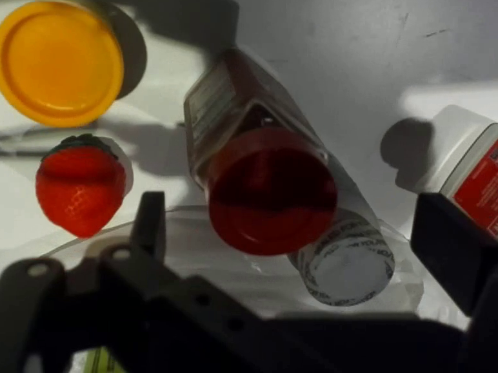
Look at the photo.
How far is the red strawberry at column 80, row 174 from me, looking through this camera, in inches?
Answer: Estimated at 9.1 in.
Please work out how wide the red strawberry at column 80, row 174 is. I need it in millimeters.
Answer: About 44 mm across.
